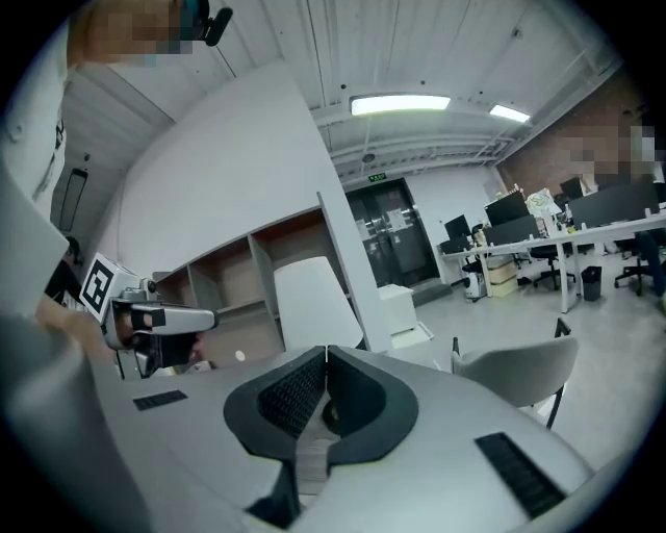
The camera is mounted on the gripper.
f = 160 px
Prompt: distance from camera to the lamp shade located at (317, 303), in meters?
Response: approximately 0.260 m

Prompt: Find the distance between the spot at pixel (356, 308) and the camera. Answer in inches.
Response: approximately 18.0 in

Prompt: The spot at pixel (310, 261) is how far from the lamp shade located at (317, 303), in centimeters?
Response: approximately 7.4 cm

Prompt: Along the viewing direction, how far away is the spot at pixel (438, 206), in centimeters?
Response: approximately 294.3 cm

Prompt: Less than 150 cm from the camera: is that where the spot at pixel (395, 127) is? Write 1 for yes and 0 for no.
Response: 0

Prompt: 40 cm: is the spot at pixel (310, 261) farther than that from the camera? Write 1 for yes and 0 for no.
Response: 0

